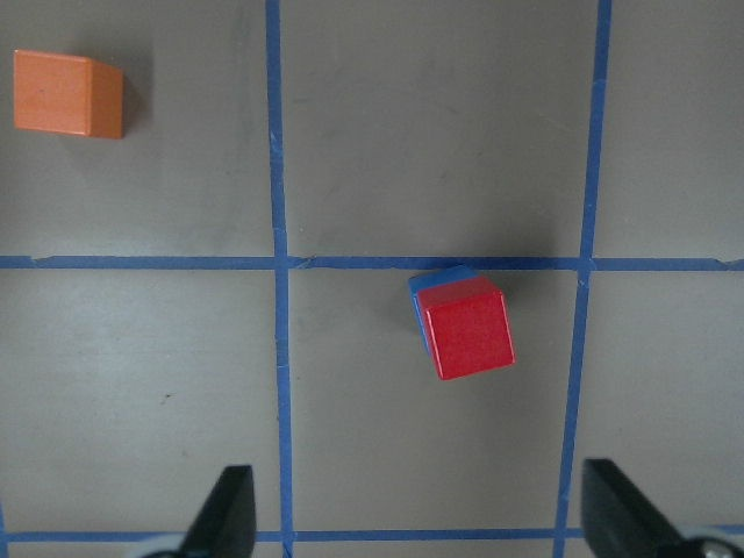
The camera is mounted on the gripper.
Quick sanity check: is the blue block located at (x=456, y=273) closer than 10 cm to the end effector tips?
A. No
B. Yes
A
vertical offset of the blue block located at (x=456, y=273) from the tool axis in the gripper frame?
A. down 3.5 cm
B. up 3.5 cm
B
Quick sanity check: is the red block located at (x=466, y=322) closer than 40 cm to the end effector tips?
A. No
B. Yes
B
